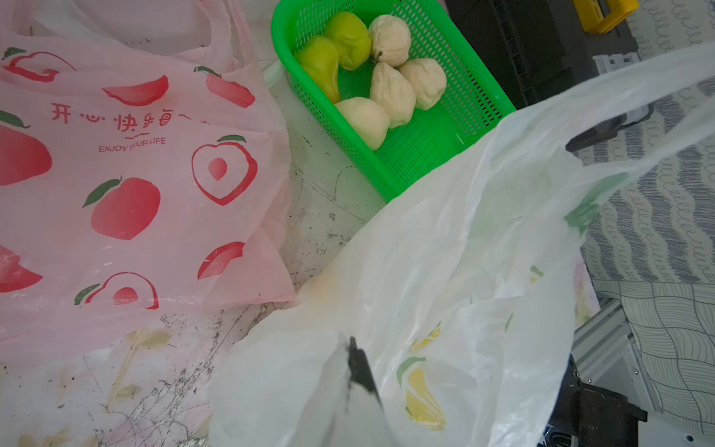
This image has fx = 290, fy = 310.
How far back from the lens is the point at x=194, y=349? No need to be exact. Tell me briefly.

Depth: 33 centimeters.

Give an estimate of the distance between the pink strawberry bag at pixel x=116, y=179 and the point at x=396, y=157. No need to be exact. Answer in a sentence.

It's about 36 centimeters.

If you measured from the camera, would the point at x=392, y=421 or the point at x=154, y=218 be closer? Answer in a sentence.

The point at x=392, y=421 is closest.

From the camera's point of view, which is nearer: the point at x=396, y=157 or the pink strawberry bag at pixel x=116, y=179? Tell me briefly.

The pink strawberry bag at pixel x=116, y=179, it seems.

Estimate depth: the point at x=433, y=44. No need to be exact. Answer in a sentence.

It's 45 centimeters away.

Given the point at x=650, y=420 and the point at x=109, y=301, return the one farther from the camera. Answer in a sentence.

The point at x=650, y=420 is farther.

